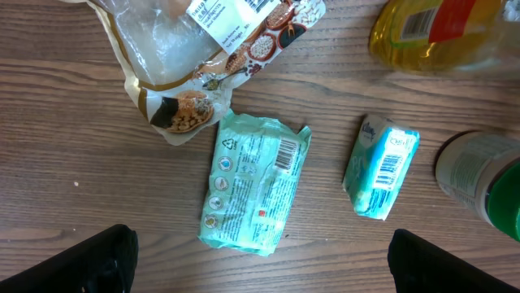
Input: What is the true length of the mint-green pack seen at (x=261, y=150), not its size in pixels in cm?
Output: 12.4 centimetres
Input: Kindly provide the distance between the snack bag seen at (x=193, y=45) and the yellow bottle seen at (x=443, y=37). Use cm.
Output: 14.6 centimetres
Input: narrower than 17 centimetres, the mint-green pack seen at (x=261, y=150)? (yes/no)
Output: yes
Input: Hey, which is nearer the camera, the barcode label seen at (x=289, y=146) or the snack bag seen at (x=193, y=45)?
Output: the snack bag
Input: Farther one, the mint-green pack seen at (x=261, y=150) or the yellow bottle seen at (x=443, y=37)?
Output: the mint-green pack
